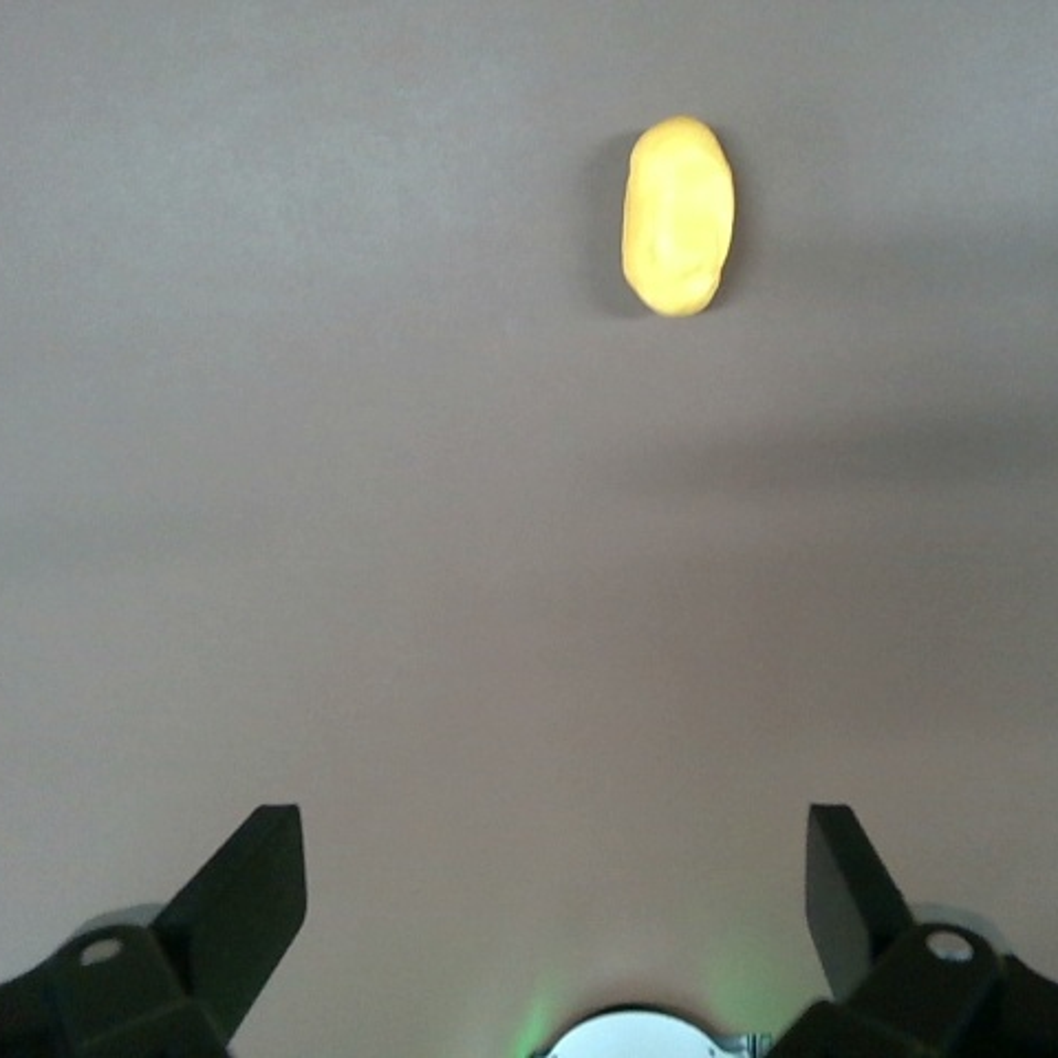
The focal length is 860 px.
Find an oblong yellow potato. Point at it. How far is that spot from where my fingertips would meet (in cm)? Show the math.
Where the fingertips would meet: at (557, 861), depth ≈ 16.4 cm
Oblong yellow potato: at (679, 199), depth ≈ 38.4 cm
Forward = object depth − fingertip depth = 38.4 − 16.4 = 22.0 cm
Right of the fingertips ≈ 4.2 cm
Down from the fingertips ≈ -21.5 cm
Total distance = √(forward² + right² + down²) = √(22.0² + 4.2² + (-21.5)²) = 31.0 cm
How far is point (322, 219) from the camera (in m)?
0.448
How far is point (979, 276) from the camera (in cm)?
45.4
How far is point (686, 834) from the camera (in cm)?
58.8
